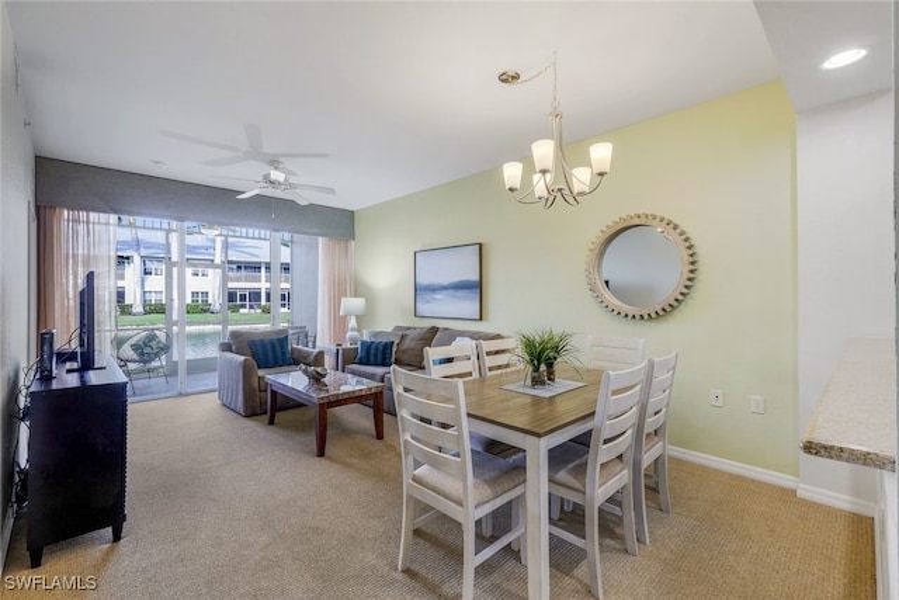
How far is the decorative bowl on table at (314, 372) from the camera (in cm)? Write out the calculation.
Edge pixels: (299, 369), (327, 373)
Physical span ≈ 25.9 cm
Span in the image = √((327 − 299)² + (373 − 369)²) = 28 px
Focal length ≈ 410 px
Distance from the camera = focal length × physical span ÷ span in the image = 410 × 25.9 ÷ 28 = 379.2 cm
